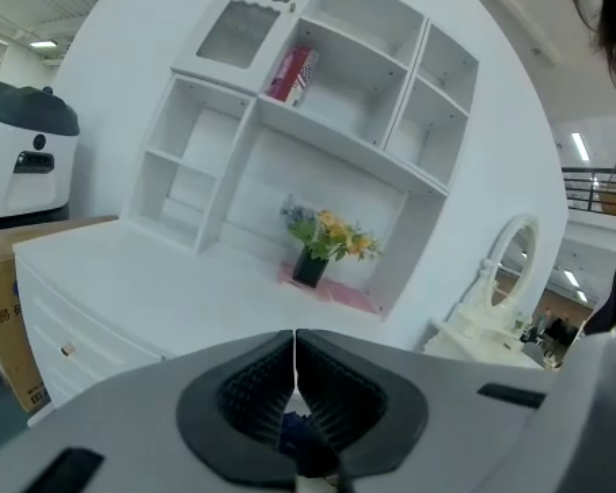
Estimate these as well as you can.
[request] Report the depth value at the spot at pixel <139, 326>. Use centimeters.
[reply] It's about 25.0 cm away.
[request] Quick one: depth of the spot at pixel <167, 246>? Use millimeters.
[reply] The spot at pixel <167, 246> sits about 532 mm away.
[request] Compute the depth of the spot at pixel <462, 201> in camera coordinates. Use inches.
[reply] Roughly 37.0 in.
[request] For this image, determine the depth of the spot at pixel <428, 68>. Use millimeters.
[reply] 714 mm from the camera.
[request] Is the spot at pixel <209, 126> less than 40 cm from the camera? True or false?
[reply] false
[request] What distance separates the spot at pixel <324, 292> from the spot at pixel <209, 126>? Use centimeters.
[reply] roughly 79.5 cm
